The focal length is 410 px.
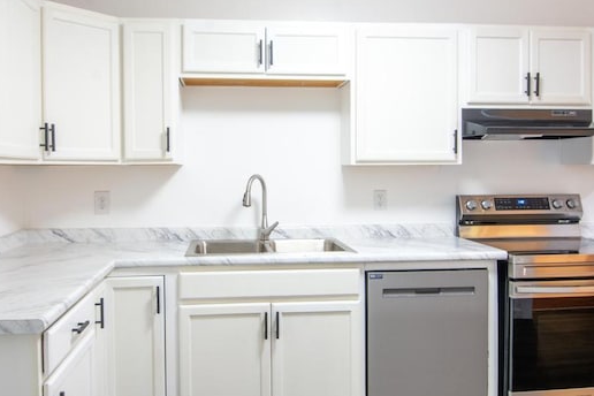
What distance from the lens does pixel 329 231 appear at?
8.31 ft

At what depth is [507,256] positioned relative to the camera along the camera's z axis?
2062 millimetres

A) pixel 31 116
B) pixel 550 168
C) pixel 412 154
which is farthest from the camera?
pixel 550 168

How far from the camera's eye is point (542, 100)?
2.34 metres

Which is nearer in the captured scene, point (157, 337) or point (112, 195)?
point (157, 337)

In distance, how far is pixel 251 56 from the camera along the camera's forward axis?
214cm

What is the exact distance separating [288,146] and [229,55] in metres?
0.65

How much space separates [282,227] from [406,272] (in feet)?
2.60

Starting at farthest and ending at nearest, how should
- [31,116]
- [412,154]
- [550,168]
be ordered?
[550,168], [412,154], [31,116]

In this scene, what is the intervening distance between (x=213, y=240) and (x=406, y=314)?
3.70 feet

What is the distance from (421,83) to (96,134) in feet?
5.69

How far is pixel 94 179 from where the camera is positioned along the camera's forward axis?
7.78 ft

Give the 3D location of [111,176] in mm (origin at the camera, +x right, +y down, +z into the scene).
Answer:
(-1103, -127, 2382)

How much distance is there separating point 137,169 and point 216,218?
550mm

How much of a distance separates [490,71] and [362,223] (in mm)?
1105

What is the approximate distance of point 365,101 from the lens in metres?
2.24

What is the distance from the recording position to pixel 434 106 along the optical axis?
2.28m

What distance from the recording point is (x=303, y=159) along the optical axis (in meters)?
2.51

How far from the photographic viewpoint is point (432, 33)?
225 centimetres

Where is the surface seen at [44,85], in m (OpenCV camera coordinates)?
(-1.21, -0.54, 1.88)

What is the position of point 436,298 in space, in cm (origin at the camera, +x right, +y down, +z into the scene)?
(66, 48, 205)

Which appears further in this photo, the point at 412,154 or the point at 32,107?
the point at 412,154

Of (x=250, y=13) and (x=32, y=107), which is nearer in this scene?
(x=32, y=107)
